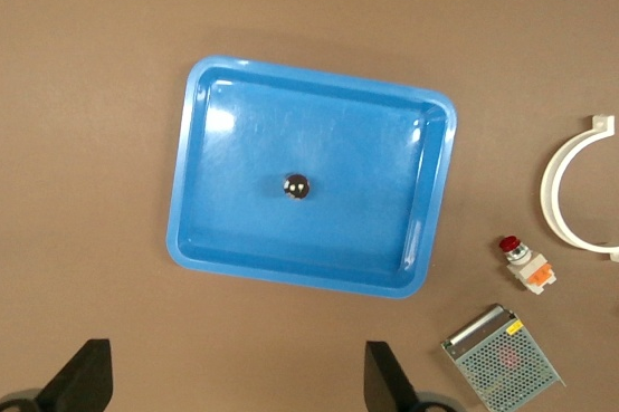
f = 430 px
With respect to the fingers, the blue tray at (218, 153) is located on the left.
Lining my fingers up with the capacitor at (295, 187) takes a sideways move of 4.6 centimeters to the right.
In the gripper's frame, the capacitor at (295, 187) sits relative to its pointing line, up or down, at 4.9 centimeters up.
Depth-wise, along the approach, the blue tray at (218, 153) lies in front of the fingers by 40.2 centimeters.
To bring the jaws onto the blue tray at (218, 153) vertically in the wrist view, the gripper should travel 9.0 centimeters up.
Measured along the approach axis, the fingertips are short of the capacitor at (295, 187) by 35.7 centimeters.
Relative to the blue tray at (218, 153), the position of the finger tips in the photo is lower.
